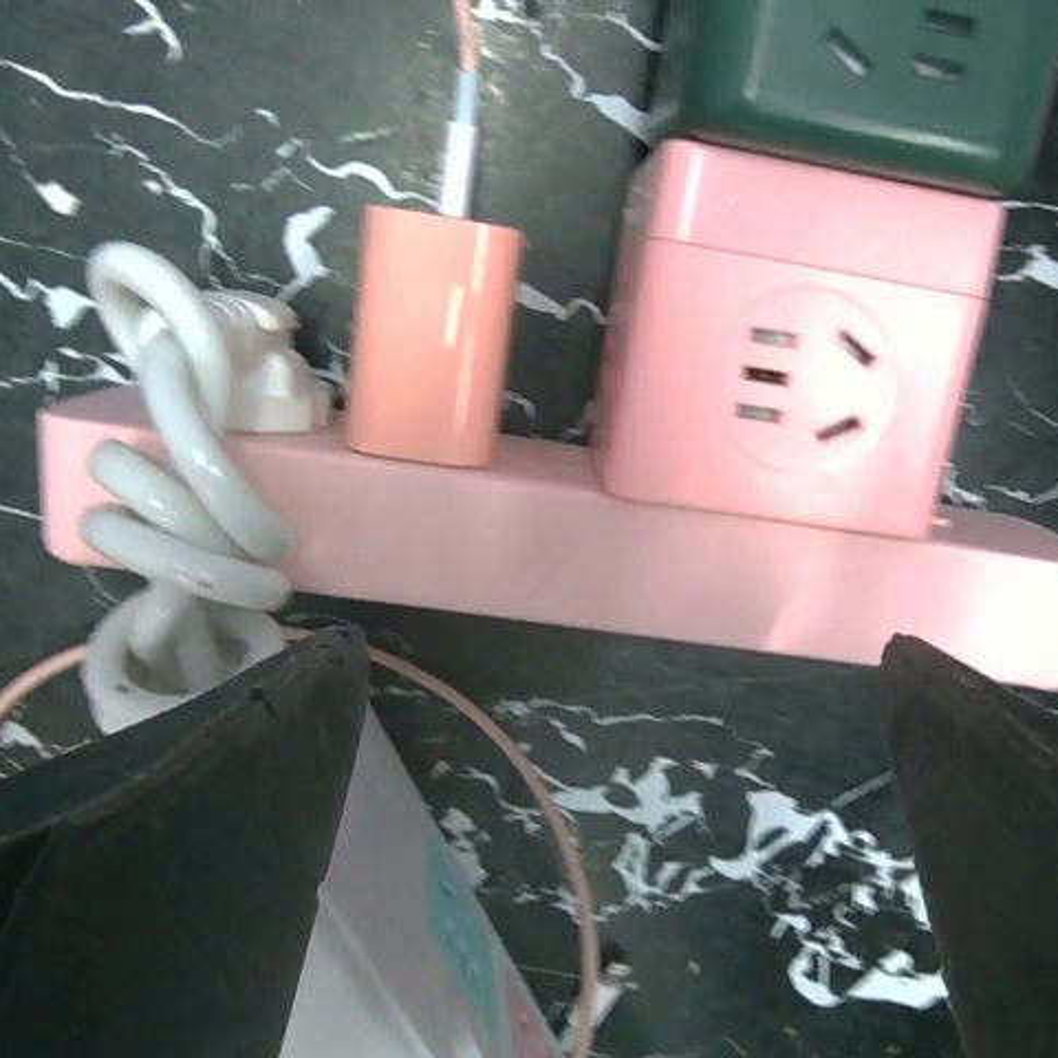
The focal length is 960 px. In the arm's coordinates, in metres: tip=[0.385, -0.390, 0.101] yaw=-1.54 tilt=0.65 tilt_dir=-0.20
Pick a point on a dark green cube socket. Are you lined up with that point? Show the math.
Dark green cube socket: pixel (865, 76)
Spot straight below the gripper: (594, 598)
Offset right in the image ≈ 0.038 m
Offset up in the image ≈ 0.085 m
Image right, in the arm's axes = (cos(yaw), sin(yaw)) = (cos(-1.54), sin(-1.54)) = (0.031, -1.000)
Image up, in the arm's axes = (-sin(yaw), cos(yaw)) = (1.000, 0.031)
Move = offset right · image right + offset up · image up = 0.038 · (0.031, -1.000) + 0.085 · (1.000, 0.031) = (0.086, -0.035) m
Target = tip + move = (0.385, -0.390) + (0.086, -0.035) = (0.471, -0.425) m
Distance to move = √(0.086² + (-0.035)²) = 0.093 m
Lined up (within 0.02 m)? 0.093 ≥ 0.02, so no
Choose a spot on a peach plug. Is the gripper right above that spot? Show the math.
Peach plug: pixel (430, 331)
Spot straight below the gripper: (594, 598)
Offset right in the image ≈ -0.027 m
Offset up in the image ≈ 0.048 m
Image right, in the arm's axes = (cos(yaw), sin(yaw)) = (cos(-1.54), sin(-1.54)) = (0.031, -1.000)
Image up, in the arm's axes = (-sin(yaw), cos(yaw)) = (1.000, 0.031)
Move = offset right · image right + offset up · image up = -0.027 · (0.031, -1.000) + 0.048 · (1.000, 0.031) = (0.047, 0.028) m
Target = tip + move = (0.385, -0.390) + (0.047, 0.028) = (0.432, -0.362) m
Distance to move = √(0.047² + 0.028²) = 0.055 m
Lined up (within 0.02 m)? 0.055 ≥ 0.02, so no
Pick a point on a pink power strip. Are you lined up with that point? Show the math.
Pink power strip: pixel (598, 532)
Spot straight below the gripper: (594, 598)
Offset right in the image ≈ 0.001 m
Offset up in the image ≈ 0.012 m
Image right, in the arm's axes = (cos(yaw), sin(yaw)) = (cos(-1.54), sin(-1.54)) = (0.031, -1.000)
Image up, in the arm's axes = (-sin(yaw), cos(yaw)) = (1.000, 0.031)
Move = offset right · image right + offset up · image up = 0.001 · (0.031, -1.000) + 0.012 · (1.000, 0.031) = (0.012, -0.001) m
Target = tip + move = (0.385, -0.390) + (0.012, -0.001) = (0.397, -0.391) m
Distance to move = √(0.012² + (-0.001)²) = 0.012 m
Lined up (within 0.02 m)? 0.012 < 0.02, so yes
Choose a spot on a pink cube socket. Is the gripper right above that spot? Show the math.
Pink cube socket: pixel (805, 364)
Spot straight below the gripper: (594, 598)
Offset right in the image ≈ 0.034 m
Offset up in the image ≈ 0.043 m
Image right, in the arm's axes = (cos(yaw), sin(yaw)) = (cos(-1.54), sin(-1.54)) = (0.031, -1.000)
Image up, in the arm's axes = (-sin(yaw), cos(yaw)) = (1.000, 0.031)
Move = offset right · image right + offset up · image up = 0.034 · (0.031, -1.000) + 0.043 · (1.000, 0.031) = (0.044, -0.033) m
Target = tip + move = (0.385, -0.390) + (0.044, -0.033) = (0.429, -0.423) m
Distance to move = √(0.044² + (-0.033)²) = 0.055 m
Lined up (within 0.02 m)? 0.055 ≥ 0.02, so no
